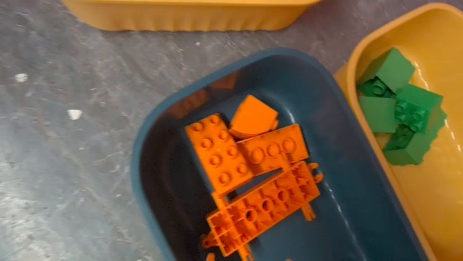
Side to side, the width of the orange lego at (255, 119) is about 3.0 cm.
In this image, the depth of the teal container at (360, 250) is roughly 25.1 cm.
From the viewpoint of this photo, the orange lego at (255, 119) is 21.5 cm away.
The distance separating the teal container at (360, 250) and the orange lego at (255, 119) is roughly 16.0 cm.
